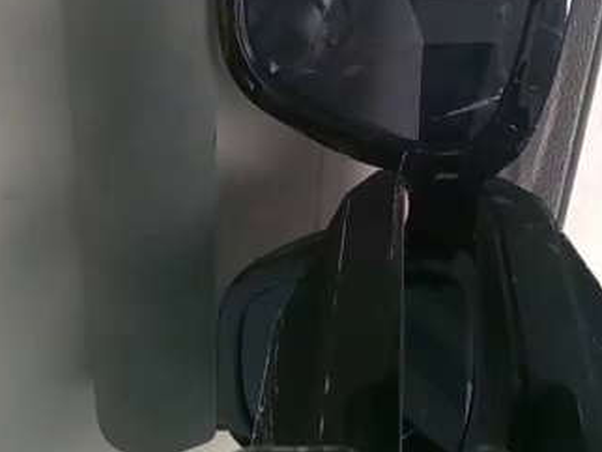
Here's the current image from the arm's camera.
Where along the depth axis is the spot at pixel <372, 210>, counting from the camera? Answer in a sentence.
Relative to the camera, the spot at pixel <372, 210> sits at a depth of 11.0 cm.

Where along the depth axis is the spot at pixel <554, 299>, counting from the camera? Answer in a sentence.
Relative to the camera, the spot at pixel <554, 299> sits at a depth of 8.8 cm.

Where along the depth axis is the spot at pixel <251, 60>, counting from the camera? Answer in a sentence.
Relative to the camera, the spot at pixel <251, 60> sits at a depth of 11.3 cm.

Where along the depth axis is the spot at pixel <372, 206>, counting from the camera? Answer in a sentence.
Relative to the camera, the spot at pixel <372, 206> sits at a depth of 11.1 cm.

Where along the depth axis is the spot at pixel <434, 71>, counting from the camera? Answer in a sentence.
Relative to the camera, the spot at pixel <434, 71> sits at a depth of 11.0 cm.

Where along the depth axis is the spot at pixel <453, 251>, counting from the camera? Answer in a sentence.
Relative to the camera, the spot at pixel <453, 251> sits at a depth of 12.2 cm.

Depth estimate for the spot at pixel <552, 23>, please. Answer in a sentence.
Along the camera's viewing axis, the spot at pixel <552, 23> is 10.4 cm out.

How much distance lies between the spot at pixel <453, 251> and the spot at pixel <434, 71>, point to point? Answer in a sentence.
The actual distance between the spot at pixel <453, 251> and the spot at pixel <434, 71> is close to 3.0 cm.

